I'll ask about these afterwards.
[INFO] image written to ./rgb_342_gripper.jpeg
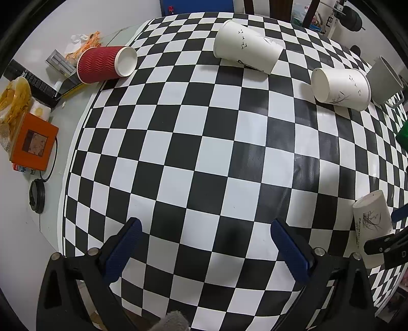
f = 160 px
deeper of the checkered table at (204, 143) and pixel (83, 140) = pixel (83, 140)
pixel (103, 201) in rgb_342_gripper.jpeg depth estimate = 195 mm
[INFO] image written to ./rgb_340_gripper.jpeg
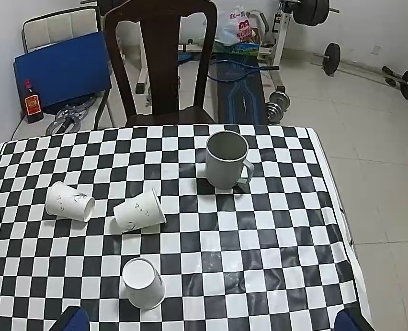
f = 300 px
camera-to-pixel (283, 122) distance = 1941 mm
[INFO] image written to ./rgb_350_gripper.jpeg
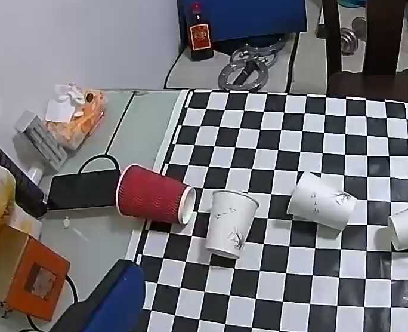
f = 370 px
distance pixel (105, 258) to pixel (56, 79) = 411 mm
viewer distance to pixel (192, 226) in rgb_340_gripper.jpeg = 588 mm
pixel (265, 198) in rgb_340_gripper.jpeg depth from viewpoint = 639 mm
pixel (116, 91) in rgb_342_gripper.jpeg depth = 232 mm
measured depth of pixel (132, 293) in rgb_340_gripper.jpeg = 432 mm
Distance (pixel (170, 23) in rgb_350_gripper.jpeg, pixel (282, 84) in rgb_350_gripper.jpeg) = 465 mm
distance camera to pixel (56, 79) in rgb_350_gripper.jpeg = 766 mm
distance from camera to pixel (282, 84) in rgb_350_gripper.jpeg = 1147 mm
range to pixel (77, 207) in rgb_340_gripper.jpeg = 550 mm
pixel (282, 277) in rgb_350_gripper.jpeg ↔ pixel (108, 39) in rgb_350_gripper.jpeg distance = 745 mm
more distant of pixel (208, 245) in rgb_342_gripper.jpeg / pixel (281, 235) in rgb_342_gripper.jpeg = pixel (208, 245) in rgb_342_gripper.jpeg
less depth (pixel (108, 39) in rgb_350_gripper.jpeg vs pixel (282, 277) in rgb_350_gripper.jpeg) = pixel (282, 277) in rgb_350_gripper.jpeg
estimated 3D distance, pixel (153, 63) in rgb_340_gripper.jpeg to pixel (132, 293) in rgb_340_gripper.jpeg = 947 mm
